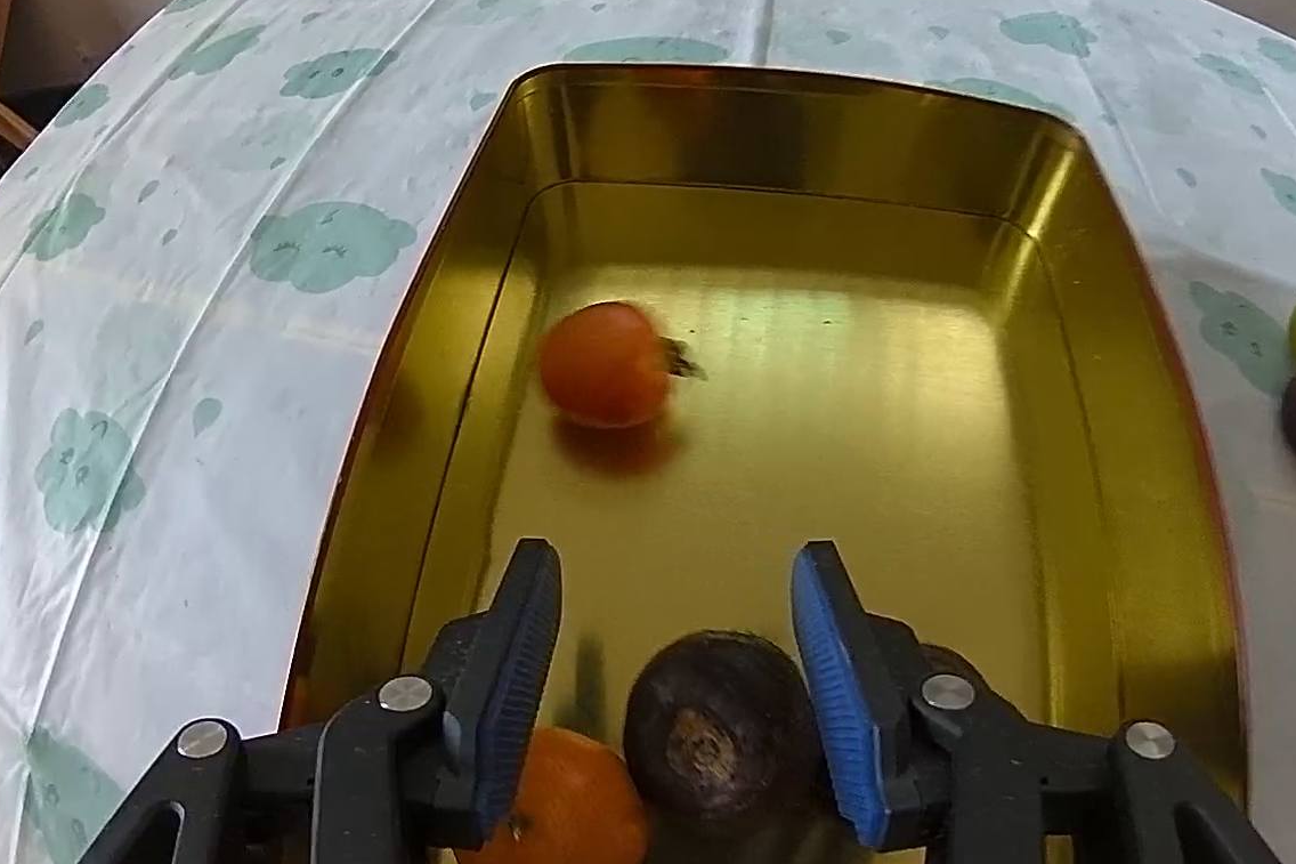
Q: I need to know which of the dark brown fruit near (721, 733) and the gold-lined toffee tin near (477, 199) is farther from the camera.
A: the gold-lined toffee tin
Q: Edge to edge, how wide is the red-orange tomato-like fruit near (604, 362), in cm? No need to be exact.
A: 4 centimeters
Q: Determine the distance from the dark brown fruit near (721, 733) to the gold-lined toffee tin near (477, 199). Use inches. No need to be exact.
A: 5 inches
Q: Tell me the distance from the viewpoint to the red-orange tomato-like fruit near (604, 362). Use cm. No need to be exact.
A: 17 centimeters
